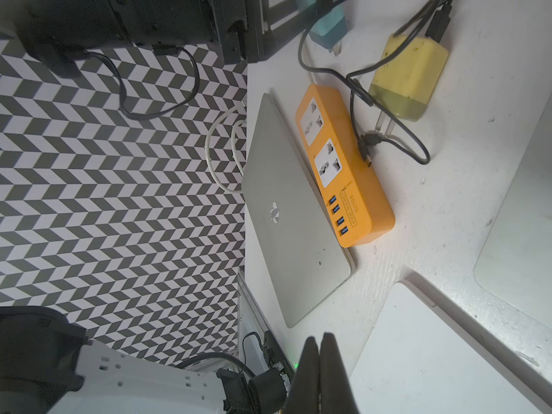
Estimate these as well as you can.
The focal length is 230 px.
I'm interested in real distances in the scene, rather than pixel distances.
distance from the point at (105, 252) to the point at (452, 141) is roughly 0.640 meters
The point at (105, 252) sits 0.539 meters from the camera.
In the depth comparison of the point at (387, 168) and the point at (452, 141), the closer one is the point at (452, 141).
